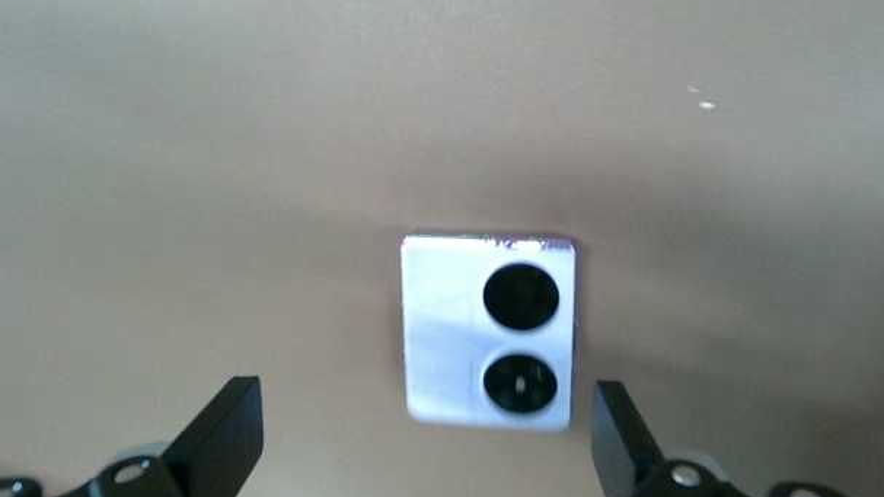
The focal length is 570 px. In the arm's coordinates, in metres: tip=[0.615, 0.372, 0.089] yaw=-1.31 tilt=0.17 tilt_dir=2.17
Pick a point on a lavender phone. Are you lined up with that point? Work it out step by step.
Lavender phone: at (488, 333)
Spot straight below the gripper: (470, 298)
Offset right in the picture ≈ 0.008 m
Offset up in the picture ≈ -0.016 m
Picture right, in the arm's axes = (cos(yaw), sin(yaw)) = (cos(-1.31), sin(-1.31)) = (0.258, -0.966)
Picture up, in the arm's axes = (-sin(yaw), cos(yaw)) = (0.966, 0.258)
Move = offset right * picture right + offset up * picture up = 0.008 * (0.258, -0.966) + (-0.016) * (0.966, 0.258) = (-0.013, -0.012) m
Goal = tip + move = (0.615, 0.372) + (-0.013, -0.012) = (0.602, 0.360) m
Length of the move = sqrt((-0.013)^2 + (-0.012)^2) = 0.018 m
Lined up (within 0.02 m)? 0.018 < 0.02, so yes
